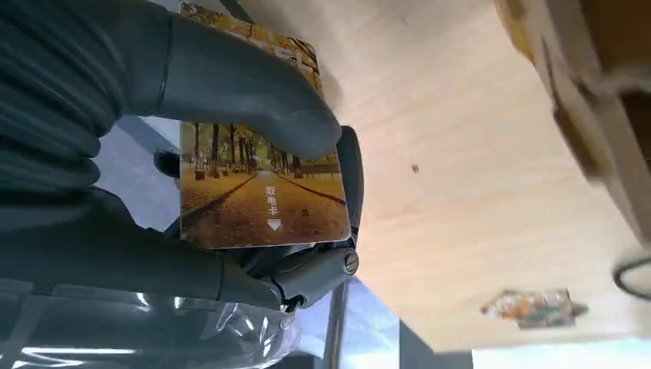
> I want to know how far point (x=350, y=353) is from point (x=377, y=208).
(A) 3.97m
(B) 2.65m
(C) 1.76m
B
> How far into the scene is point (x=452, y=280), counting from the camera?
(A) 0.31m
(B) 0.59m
A
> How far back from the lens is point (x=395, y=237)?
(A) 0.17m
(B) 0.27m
B
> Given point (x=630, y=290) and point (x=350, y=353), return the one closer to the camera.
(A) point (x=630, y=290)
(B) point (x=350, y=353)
A
